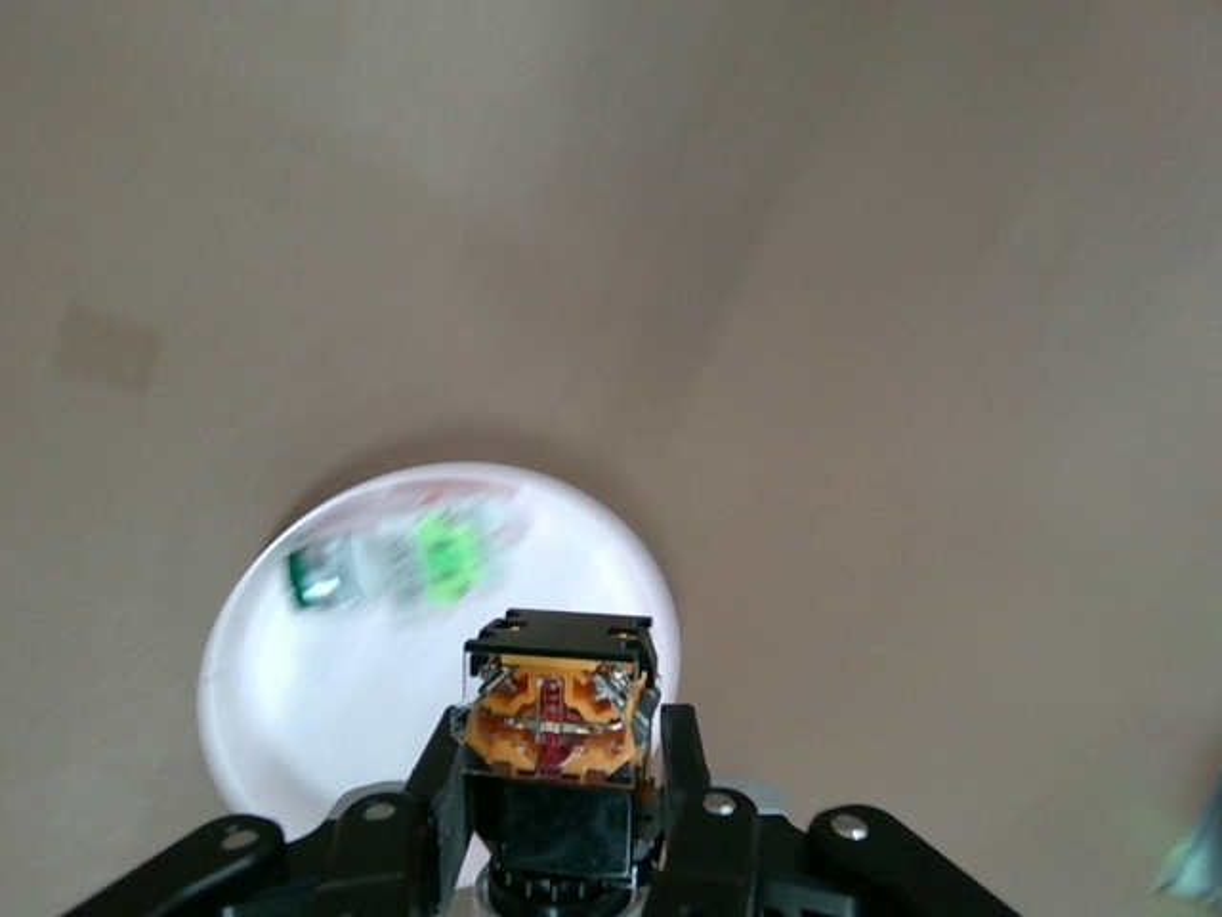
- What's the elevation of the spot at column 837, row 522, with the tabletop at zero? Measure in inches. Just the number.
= 0.0
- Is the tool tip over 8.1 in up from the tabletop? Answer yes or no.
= no
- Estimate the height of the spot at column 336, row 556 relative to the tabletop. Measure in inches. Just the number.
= 0.9
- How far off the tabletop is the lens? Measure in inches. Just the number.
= 11.6
